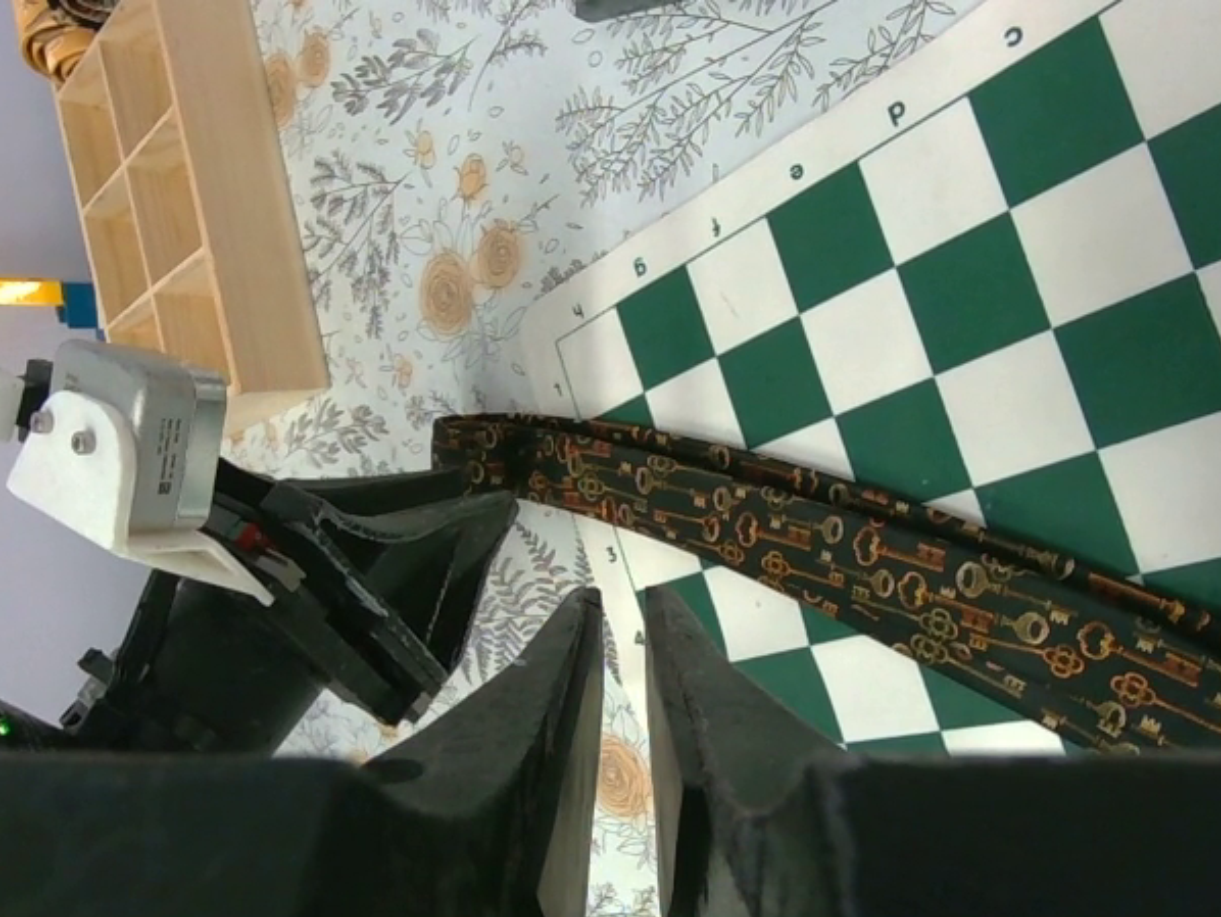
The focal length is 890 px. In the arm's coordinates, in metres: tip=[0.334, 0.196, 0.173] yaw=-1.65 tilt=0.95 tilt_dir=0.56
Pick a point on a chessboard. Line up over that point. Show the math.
Chessboard: at (1072, 297)
Where the gripper would land: (972, 491)
Error right in the image ≈ 0.025 m
Error up in the image ≈ 0.058 m
Image right, in the arm's axes = (cos(yaw), sin(yaw)) = (cos(-1.65), sin(-1.65)) = (-0.079, -0.997)
Image up, in the arm's axes = (-sin(yaw), cos(yaw)) = (0.997, -0.079)
Move = error right × image right + error up × image up = 0.025 × (-0.079, -0.997) + 0.058 × (0.997, -0.079) = (0.056, -0.030) m
Goal = tip + move = (0.334, 0.196) + (0.056, -0.030) = (0.390, 0.166) m
Distance to move = √(0.056² + (-0.030)²) = 0.064 m
Already lined up (within 0.02 m)? 0.064 ≥ 0.02, so no
